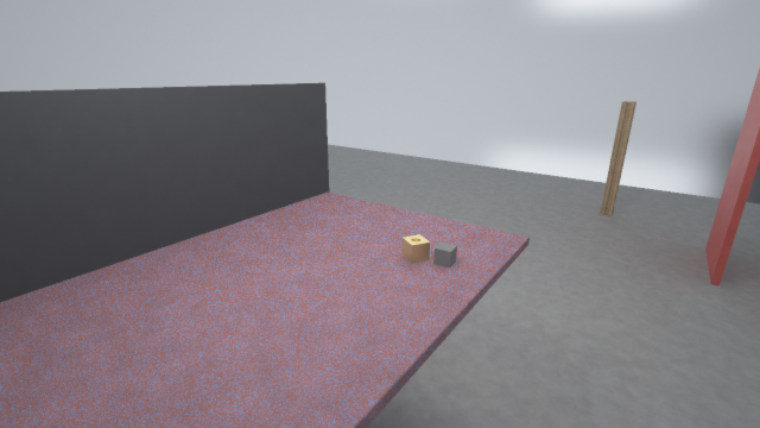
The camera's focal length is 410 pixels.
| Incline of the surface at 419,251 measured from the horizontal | 90° |
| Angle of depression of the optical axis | 19° |
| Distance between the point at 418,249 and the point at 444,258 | 7.7 centimetres |
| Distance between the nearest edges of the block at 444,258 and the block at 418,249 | 2.0 centimetres |
